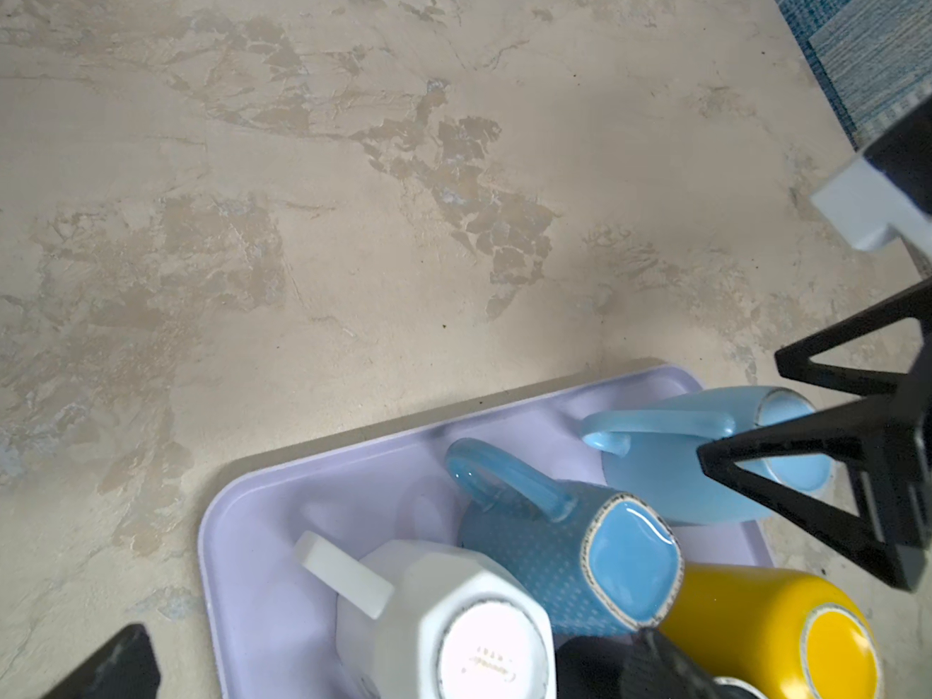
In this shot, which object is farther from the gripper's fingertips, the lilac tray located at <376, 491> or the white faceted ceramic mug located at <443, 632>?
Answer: the lilac tray
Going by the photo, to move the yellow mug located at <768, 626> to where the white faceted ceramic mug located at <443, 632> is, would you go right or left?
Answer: left
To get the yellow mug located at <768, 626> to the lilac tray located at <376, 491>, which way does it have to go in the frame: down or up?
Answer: up
